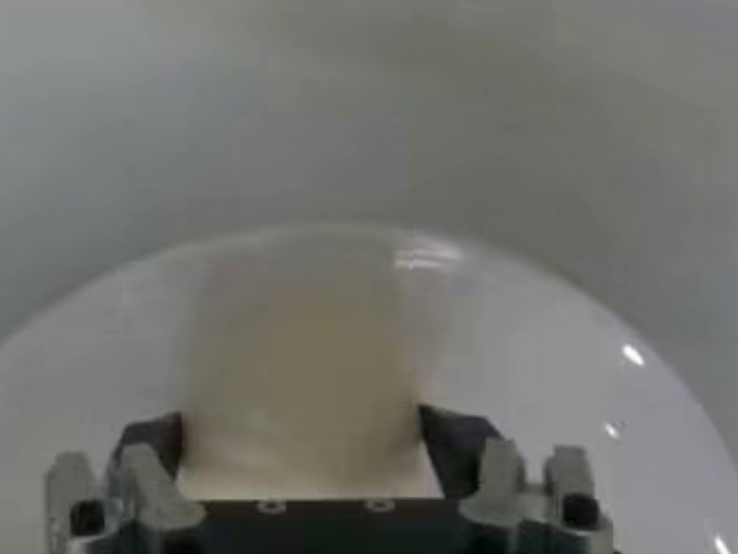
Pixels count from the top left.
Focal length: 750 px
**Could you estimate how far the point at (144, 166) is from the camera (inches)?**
9.2

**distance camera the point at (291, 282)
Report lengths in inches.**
8.8

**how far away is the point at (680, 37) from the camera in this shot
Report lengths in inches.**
11.3

